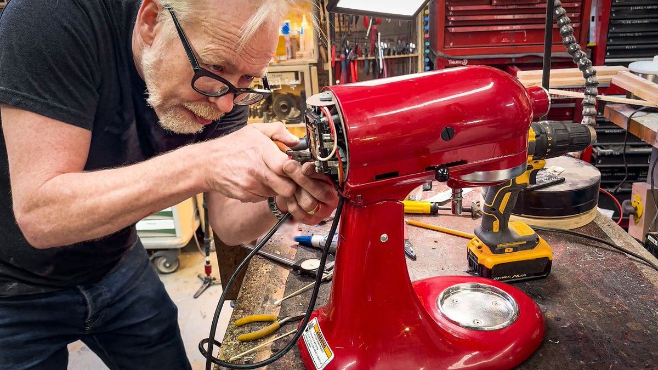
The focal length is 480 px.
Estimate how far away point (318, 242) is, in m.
1.246
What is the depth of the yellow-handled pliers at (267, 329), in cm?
97.4
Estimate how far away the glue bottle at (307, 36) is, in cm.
270.7
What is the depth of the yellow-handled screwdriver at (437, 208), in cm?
141.3
